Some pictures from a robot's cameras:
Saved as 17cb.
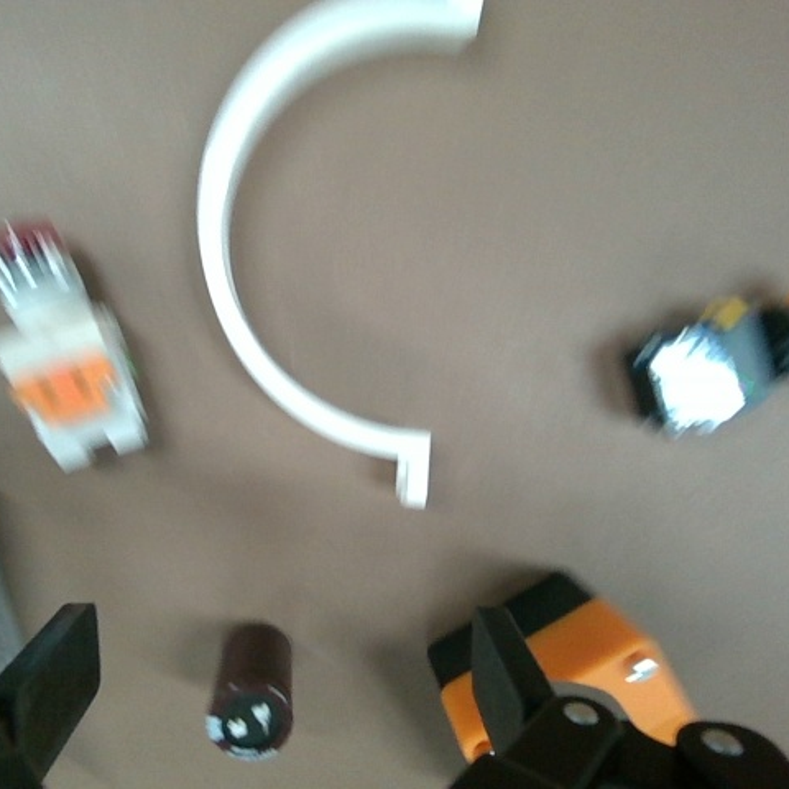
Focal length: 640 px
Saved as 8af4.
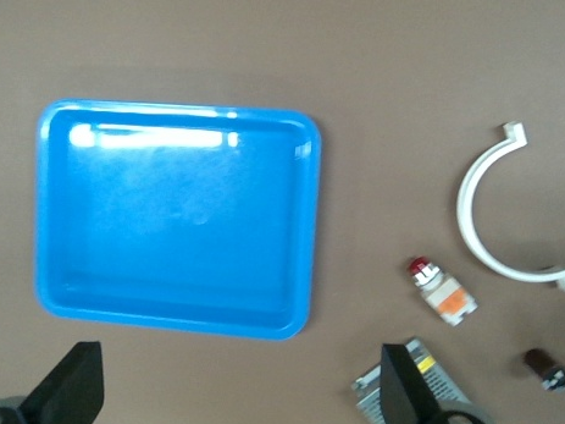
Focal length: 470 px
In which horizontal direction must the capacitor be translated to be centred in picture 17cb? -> right
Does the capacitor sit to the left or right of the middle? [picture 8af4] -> right
